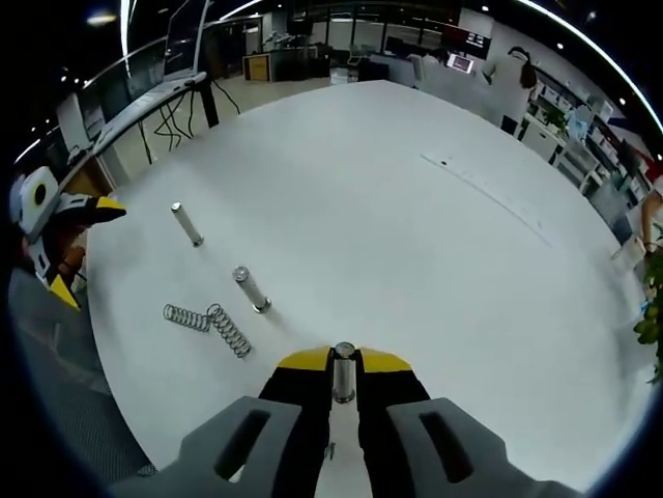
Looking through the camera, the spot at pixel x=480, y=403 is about 134 millimetres away.
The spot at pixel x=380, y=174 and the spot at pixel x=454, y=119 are 474 millimetres apart.
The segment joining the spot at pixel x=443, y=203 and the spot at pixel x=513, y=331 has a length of 189 millimetres.
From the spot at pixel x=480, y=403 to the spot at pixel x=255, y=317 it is 219 millimetres.
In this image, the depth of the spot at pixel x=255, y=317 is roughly 176 millimetres.
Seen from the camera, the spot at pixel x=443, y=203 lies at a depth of 273 millimetres.
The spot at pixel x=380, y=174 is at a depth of 298 millimetres.
